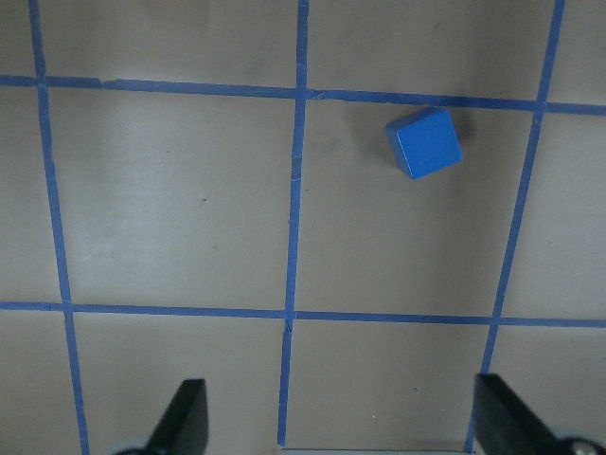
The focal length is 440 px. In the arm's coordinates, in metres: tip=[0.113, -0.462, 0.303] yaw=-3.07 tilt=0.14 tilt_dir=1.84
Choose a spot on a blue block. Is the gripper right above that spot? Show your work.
Blue block: pixel (423, 141)
Where the gripper would land: (308, 211)
Error right in the image ≈ 0.101 m
Error up in the image ≈ 0.072 m
Image right, in the arm's axes = (cos(yaw), sin(yaw)) = (cos(-3.07), sin(-3.07)) = (-0.997, -0.072)
Image up, in the arm's axes = (-sin(yaw), cos(yaw)) = (0.072, -0.997)
Move = error right × image right + error up × image up = 0.101 × (-0.997, -0.072) + 0.072 × (0.072, -0.997) = (-0.096, -0.079) m
Target = tip + move = (0.113, -0.462) + (-0.096, -0.079) = (0.017, -0.541) m
Distance to move = √((-0.096)² + (-0.079)²) = 0.124 m
Lined up (within 0.02 m)? 0.124 ≥ 0.02, so no
